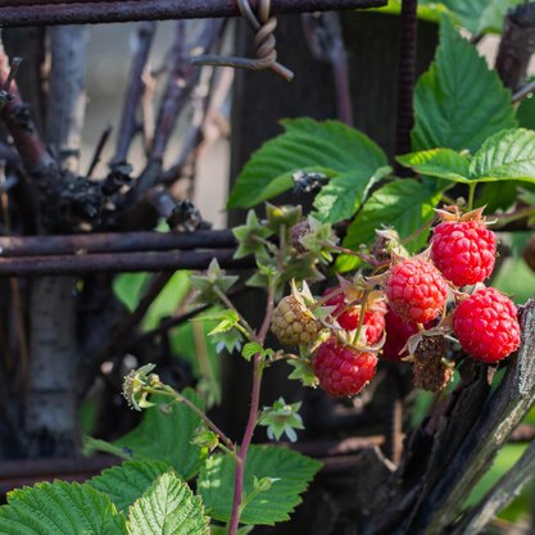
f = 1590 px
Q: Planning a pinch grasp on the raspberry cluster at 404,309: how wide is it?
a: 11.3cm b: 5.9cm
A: b
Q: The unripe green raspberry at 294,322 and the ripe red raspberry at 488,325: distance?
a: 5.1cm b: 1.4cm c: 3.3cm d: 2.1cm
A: a
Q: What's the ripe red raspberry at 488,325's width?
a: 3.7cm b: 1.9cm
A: b
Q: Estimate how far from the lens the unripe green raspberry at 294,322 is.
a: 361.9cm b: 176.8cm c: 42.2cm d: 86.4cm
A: c
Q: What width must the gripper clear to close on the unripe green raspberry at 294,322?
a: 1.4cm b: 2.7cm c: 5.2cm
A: a
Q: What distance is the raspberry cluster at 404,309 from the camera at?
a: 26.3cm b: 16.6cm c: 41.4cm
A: c
